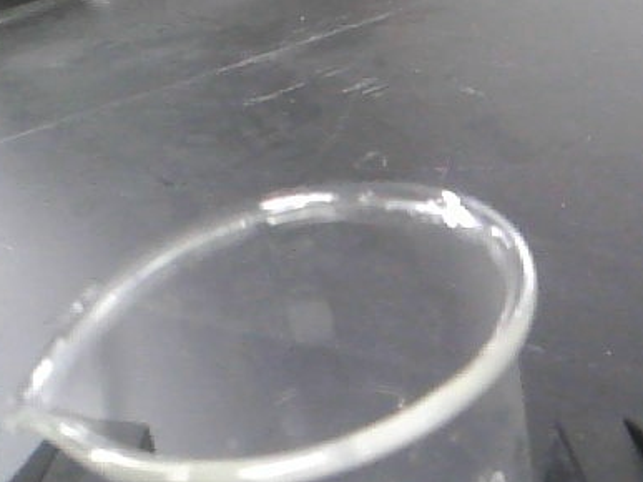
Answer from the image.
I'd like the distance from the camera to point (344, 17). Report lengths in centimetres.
About 51 centimetres.
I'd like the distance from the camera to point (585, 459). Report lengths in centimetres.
About 10 centimetres.
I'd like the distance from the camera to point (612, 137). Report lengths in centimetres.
About 30 centimetres.
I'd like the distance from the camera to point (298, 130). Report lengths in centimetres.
About 37 centimetres.
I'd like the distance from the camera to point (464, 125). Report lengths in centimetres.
About 34 centimetres.
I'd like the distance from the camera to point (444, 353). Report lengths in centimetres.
About 21 centimetres.
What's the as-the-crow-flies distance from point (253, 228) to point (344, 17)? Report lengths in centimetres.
About 28 centimetres.
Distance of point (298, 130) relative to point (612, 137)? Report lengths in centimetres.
About 14 centimetres.
